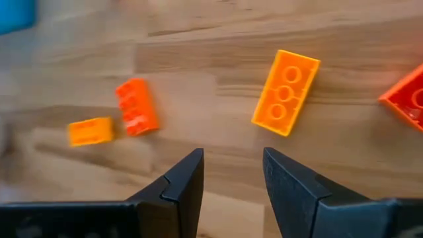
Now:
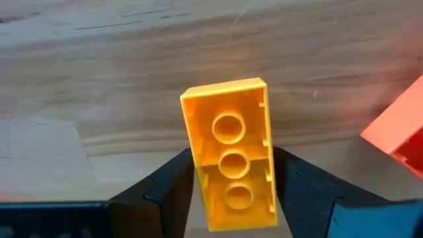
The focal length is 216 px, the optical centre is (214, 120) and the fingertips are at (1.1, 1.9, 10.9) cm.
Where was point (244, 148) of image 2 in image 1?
[293, 88]
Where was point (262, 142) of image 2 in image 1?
[301, 88]
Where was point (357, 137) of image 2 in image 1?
[375, 104]
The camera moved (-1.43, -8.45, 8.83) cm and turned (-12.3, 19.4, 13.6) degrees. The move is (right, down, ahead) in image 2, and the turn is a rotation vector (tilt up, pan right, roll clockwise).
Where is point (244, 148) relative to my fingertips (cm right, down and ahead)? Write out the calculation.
Match in image 1: (293, 88)
Lens distortion: small
With the camera's turn undone = (293, 88) rotated by (12.3, -19.4, -13.6) degrees = (204, 32)
Disparity in y = 32 - 148 = -116 px
Pixels from centre = 32 - 120 = -88 px
Depth = (focal length · move down - pixels from centre · move ahead) / disparity = (216 · (-8.45) - (-88) · 8.83) / (-116) = (-1825.2 - (-777.04)) / (-116) = -1048.16 / (-116) = 9.0 cm
Right of the camera = (x - centre x) · depth / focal length = (244 - 214) · 9.0 / 216 = 1.2 cm
Down from the camera = (y - centre y) · depth / focal length = (148 - 120) · 9.0 / 216 = 1.2 cm
From the fingertips = (right, down, depth) - fingertips = (1.2, 1.2, 9.0) - (1.1, 1.9, 10.9) = (0.1, -0.7, -1.9) cm
If I closed now, would that point be between the fingertips? maybe
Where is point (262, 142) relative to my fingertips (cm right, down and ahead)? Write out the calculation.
Match in image 1: (301, 88)
Lens distortion: small
With the camera's turn undone = (301, 88) rotated by (12.3, -19.4, -13.6) degrees = (212, 31)
Disparity in y = 31 - 142 = -111 px
Pixels from centre = 31 - 120 = -89 px
Depth = (focal length · move down - pixels from centre · move ahead) / disparity = (216 · (-8.45) - (-89) · 8.83) / (-111) = (-1825.2 - (-785.87)) / (-111) = -1039.33 / (-111) = 9.4 cm
Right of the camera = (x - centre x) · depth / focal length = (262 - 214) · 9.4 / 216 = 2.1 cm
Down from the camera = (y - centre y) · depth / focal length = (142 - 120) · 9.4 / 216 = 1.0 cm
From the fingertips = (right, down, depth) - fingertips = (2.1, 1.0, 9.4) - (1.1, 1.9, 10.9) = (1.0, -0.9, -1.5) cm
If I closed now, would that point be between the fingertips? maybe
